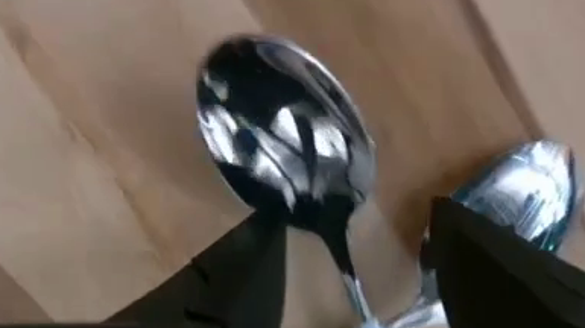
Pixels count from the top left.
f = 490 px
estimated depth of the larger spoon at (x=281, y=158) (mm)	103
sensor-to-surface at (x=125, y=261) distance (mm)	129
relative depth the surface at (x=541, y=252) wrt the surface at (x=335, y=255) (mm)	-38
